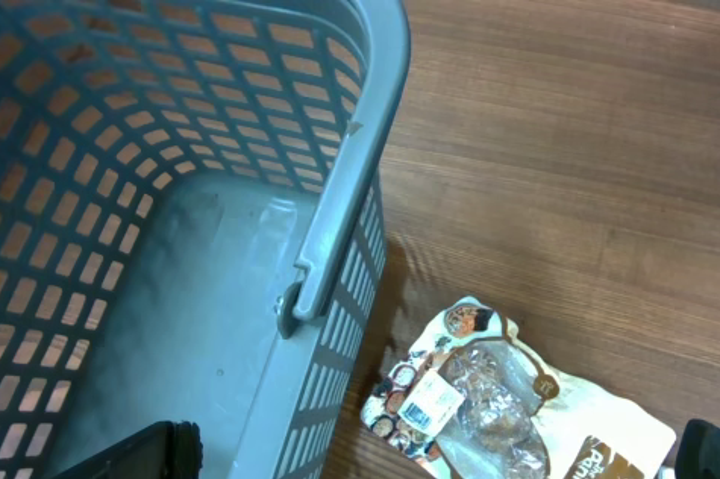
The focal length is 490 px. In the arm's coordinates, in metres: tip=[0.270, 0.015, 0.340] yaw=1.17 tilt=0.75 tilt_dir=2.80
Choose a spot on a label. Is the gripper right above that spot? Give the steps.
Label: pixel (434, 400)
Spot straight below the gripper: (454, 428)
Gap right in the picture: about -0.017 m
Gap up in the picture: about 0.022 m
Picture right, in the arm's axes = (cos(yaw), sin(yaw)) = (cos(1.17), sin(1.17)) = (0.390, 0.921)
Picture up, in the arm's axes = (-sin(yaw), cos(yaw)) = (-0.921, 0.390)
Move = gap right * picture right + gap up * picture up = -0.017 * (0.390, 0.921) + 0.022 * (-0.921, 0.390) = (-0.027, -0.007) m
Goal = tip + move = (0.270, 0.015) + (-0.027, -0.007) = (0.243, 0.008) m
Length of the move = sqrt((-0.027)^2 + (-0.007)^2) = 0.028 m
Lined up (within 0.02 m)? 0.028 >= 0.02, so no
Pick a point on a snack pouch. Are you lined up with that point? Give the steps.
Snack pouch: pixel (544, 449)
Spot straight below the gripper: (454, 428)
Gap right in the picture: about 0.074 m
Gap up in the picture: about -0.016 m
Picture right, in the arm's axes = (cos(yaw), sin(yaw)) = (cos(1.17), sin(1.17)) = (0.390, 0.921)
Picture up, in the arm's axes = (-sin(yaw), cos(yaw)) = (-0.921, 0.390)
Move = gap right * picture right + gap up * picture up = 0.074 * (0.390, 0.921) + (-0.016) * (-0.921, 0.390) = (0.044, 0.062) m
Goal = tip + move = (0.270, 0.015) + (0.044, 0.062) = (0.314, 0.077) m
Length of the move = sqrt(0.044^2 + 0.062^2) = 0.076 m
Lined up (within 0.02 m)? 0.076 >= 0.02, so no
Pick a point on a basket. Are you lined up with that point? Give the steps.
Basket: pixel (167, 126)
Spot straight below the gripper: (454, 428)
Gap right in the picture: about -0.241 m
Gap up in the picture: about 0.242 m
Picture right, in the arm's axes = (cos(yaw), sin(yaw)) = (cos(1.17), sin(1.17)) = (0.390, 0.921)
Picture up, in the arm's axes = (-sin(yaw), cos(yaw)) = (-0.921, 0.390)
Move = gap right * picture right + gap up * picture up = -0.241 * (0.390, 0.921) + 0.242 * (-0.921, 0.390) = (-0.317, -0.128) m
Goal = tip + move = (0.270, 0.015) + (-0.317, -0.128) = (-0.047, -0.113) m
Length of the move = sqrt((-0.317)^2 + (-0.128)^2) = 0.342 m
Lined up (within 0.02 m)? 0.342 >= 0.02, so no
